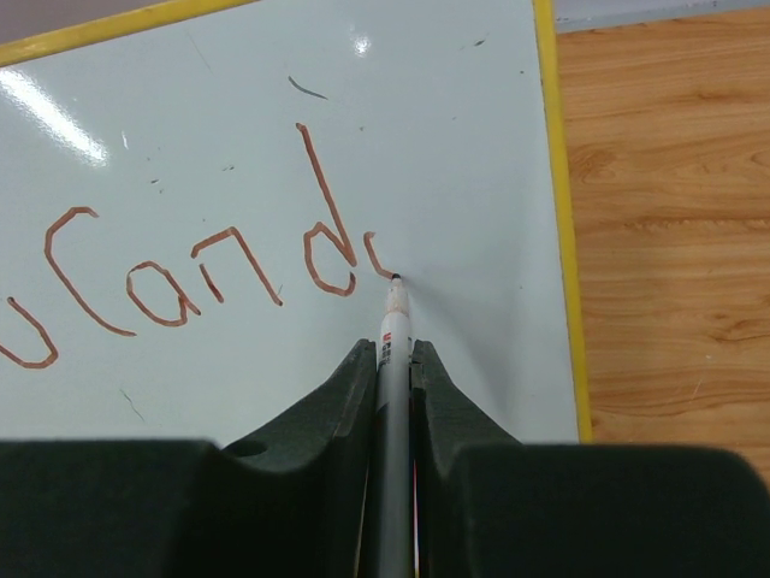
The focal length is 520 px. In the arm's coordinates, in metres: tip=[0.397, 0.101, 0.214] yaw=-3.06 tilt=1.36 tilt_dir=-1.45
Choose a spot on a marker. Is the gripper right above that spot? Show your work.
Marker: pixel (389, 541)
Going straight down, the gripper lands at: (468, 464)
Error right in the image ~ 0.009 m, ignoring height (the point only appears left of the landing spot because of the viewpoint)
Error up in the image ~ -0.050 m
Image right, in the arm's axes = (cos(yaw), sin(yaw)) = (cos(-3.06), sin(-3.06)) = (-0.997, -0.082)
Image up, in the arm's axes = (-sin(yaw), cos(yaw)) = (0.082, -0.997)
Move = error right * image right + error up * image up = 0.009 * (-0.997, -0.082) + (-0.050) * (0.082, -0.997) = (-0.013, 0.049) m
Target = tip + move = (0.397, 0.101) + (-0.013, 0.049) = (0.384, 0.150) m
Length of the move = sqrt((-0.013)**2 + 0.049**2) = 0.051 m
Lined up (within 0.02 m)? 0.051 >= 0.02, so no
